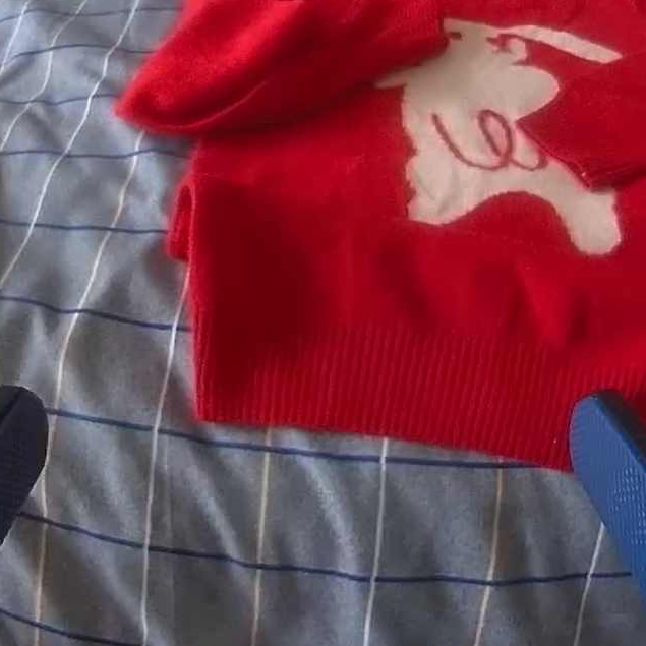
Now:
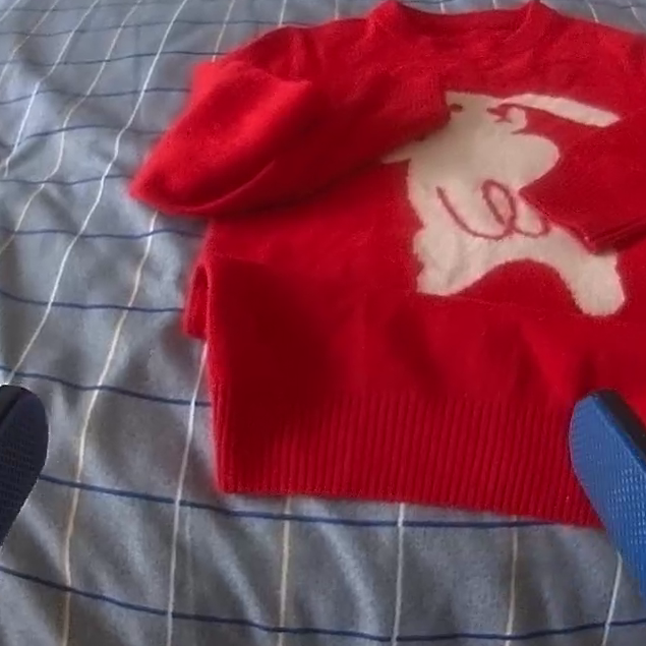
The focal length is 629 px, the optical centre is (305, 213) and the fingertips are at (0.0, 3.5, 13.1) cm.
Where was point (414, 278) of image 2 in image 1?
[405, 205]
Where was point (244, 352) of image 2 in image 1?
[228, 276]
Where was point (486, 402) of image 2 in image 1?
[475, 337]
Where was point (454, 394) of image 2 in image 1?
[442, 327]
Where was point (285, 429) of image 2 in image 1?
[268, 357]
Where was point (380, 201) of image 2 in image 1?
[373, 126]
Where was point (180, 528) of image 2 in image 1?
[158, 458]
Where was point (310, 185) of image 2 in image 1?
[302, 107]
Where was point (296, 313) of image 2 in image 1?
[282, 237]
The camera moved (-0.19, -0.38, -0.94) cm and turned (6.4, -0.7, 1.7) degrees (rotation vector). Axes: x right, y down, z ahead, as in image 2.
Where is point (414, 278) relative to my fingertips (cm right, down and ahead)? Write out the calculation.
Match in image 1: (405, 205)
Lens distortion: small
With the camera's turn undone = (405, 205) rotated by (-6.4, 0.7, -1.7) degrees = (414, 272)
Parallax in y = 272 - 278 = -6 px, too small to triangulate
Depth by eye ≈ 31.6 cm
Right of the camera = (x - centre x) * depth / focal length = (414 - 305) * 31.6 / 629 = 5.5 cm
Down from the camera = (y - centre y) * depth / focal length = (278 - 213) * 31.6 / 629 = 3.3 cm
Offset = (right, down, depth) - fingertips = (5.5, 3.3, 31.6) - (0.0, 3.5, 13.1) = (5.5, -0.2, 18.5) cm
Is that point where the fingertips would close? no
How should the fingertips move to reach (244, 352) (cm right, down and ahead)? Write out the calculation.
Match in image 1: (228, 276)
Lens distortion: small
With the camera's turn undone = (228, 276) rotated by (-6.4, 0.7, -1.7) degrees = (237, 350)
Parallax in x = 237 - 244 = -7 px, too small to triangulate
Depth by eye ≈ 27.6 cm
Right of the camera = (x - centre x) * depth / focal length = (244 - 305) * 27.6 / 629 = -2.7 cm
Down from the camera = (y - centre y) * depth / focal length = (352 - 213) * 27.6 / 629 = 6.1 cm
Offset = (right, down, depth) - fingertips = (-2.7, 6.1, 27.6) - (0.0, 3.5, 13.1) = (-2.7, 2.6, 14.5) cm
Is that point where the fingertips would close? no
